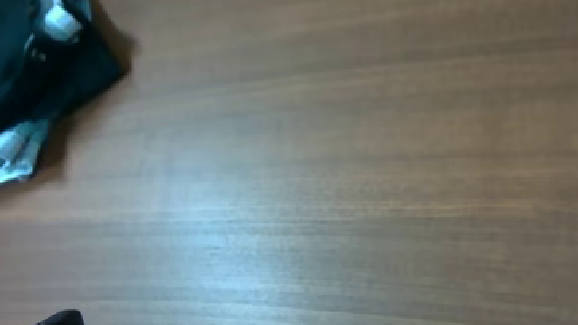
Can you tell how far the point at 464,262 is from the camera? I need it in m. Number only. 0.400
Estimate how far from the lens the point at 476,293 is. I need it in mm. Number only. 387
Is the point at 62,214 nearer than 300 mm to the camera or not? no
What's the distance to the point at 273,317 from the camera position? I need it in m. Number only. 0.457
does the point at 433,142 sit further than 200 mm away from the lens yes
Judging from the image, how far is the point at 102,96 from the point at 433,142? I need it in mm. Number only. 418
